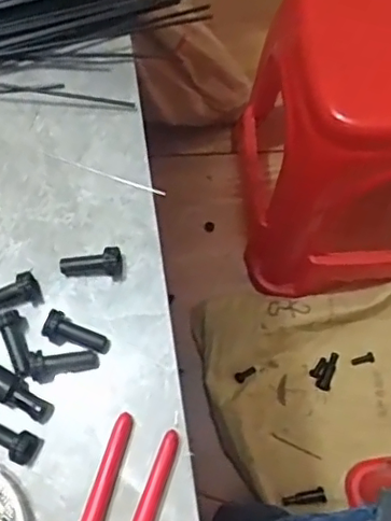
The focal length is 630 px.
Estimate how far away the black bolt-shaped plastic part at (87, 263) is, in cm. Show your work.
Edge pixels: (59, 263), (123, 263)
Real size ≈ 4.0 cm
Size in the image = 123 − 59 = 64 px
Depth = focal length × real size / size in the image = 630 × 4.0 / 64 = 39.4 cm
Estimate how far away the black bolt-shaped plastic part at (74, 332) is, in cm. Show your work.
Edge pixels: (46, 319), (106, 353)
Real size ≈ 4.2 cm
Size in the image = √((106 − 46)² + (353 − 319)²) = 69 px
Depth = focal length × real size / size in the image = 630 × 4.2 / 69 = 38.3 cm
